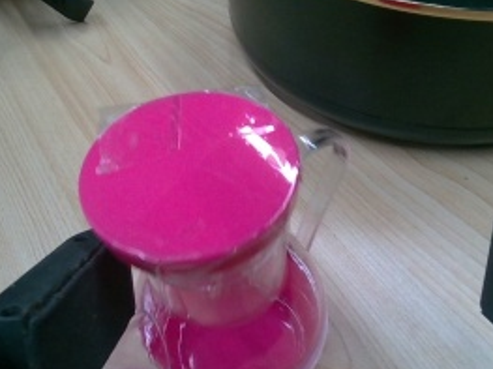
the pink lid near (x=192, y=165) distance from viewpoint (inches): 3.0
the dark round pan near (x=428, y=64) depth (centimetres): 18.1
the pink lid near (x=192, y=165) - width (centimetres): 3.9
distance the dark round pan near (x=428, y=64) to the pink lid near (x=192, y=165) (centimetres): 14.6
